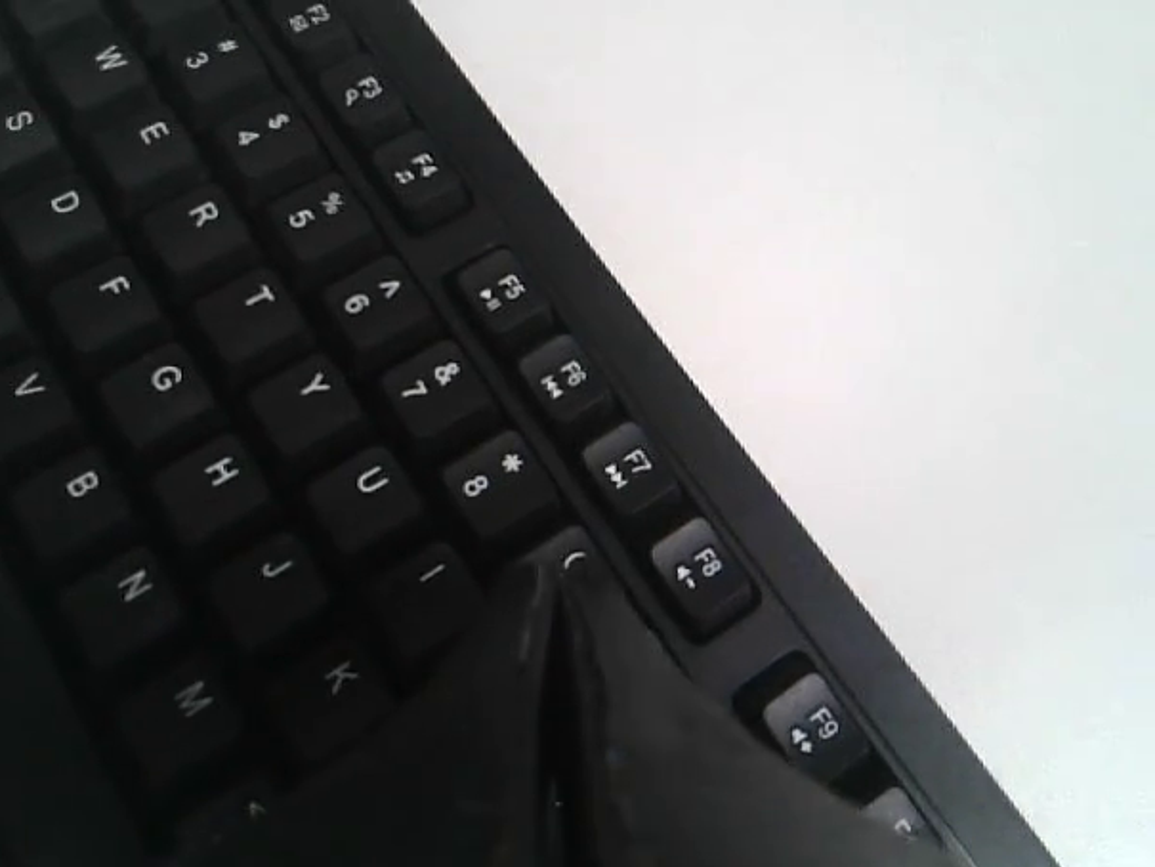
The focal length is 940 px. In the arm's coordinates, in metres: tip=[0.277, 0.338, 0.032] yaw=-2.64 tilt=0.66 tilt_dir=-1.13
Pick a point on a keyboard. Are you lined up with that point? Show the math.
Keyboard: pixel (270, 382)
Spot straight below the gripper: (540, 690)
Gap right in the picture ≈ -0.046 m
Gap up in the picture ≈ 0.048 m
Picture right, in the arm's axes = (cos(yaw), sin(yaw)) = (cos(-2.64), sin(-2.64)) = (-0.877, -0.481)
Picture up, in the arm's axes = (-sin(yaw), cos(yaw)) = (0.481, -0.877)
Move = gap right · picture right + gap up · picture up = -0.046 · (-0.877, -0.481) + 0.048 · (0.481, -0.877) = (0.063, -0.020) m
New position = tip + move = (0.277, 0.338) + (0.063, -0.020) = (0.340, 0.318) m
Distance to move = √(0.063² + (-0.020)²) = 0.066 m
Lined up (within 0.02 m)? 0.066 ≥ 0.02, so no
